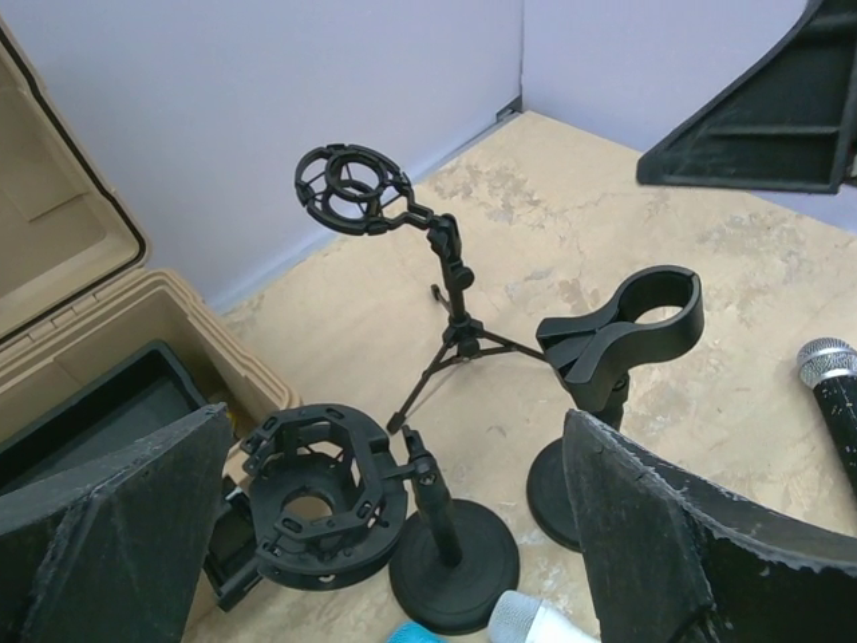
**If I wanted my jaws lined up with the shock-mount stand at <338, 166>, how far would I slide sideways, in centimetres? No need to be exact.**
7cm to the left

**how much further does the gripper need to advance to be level with the shock-mount stand at <338, 166>
In centimetres, please. No need to be exact.**
approximately 33cm

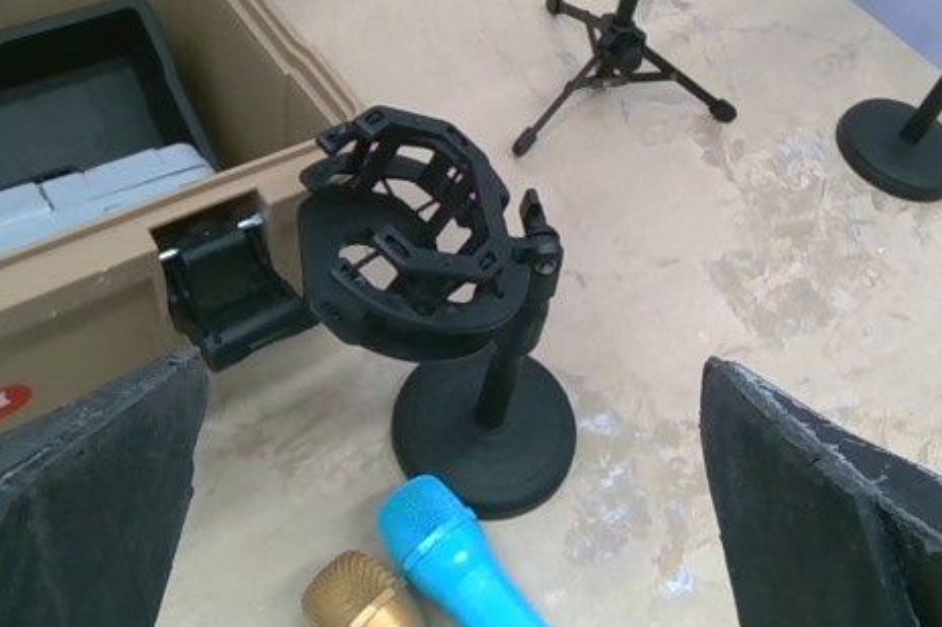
**If I wanted my jaws lined up with the red label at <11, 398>, how far would I slide sideways, in centimetres? No need to be exact.**
23cm to the left

**how much further does the gripper need to advance to be level with the microphone at <358, 601>
In centimetres, please. No need to be exact.**
approximately 6cm

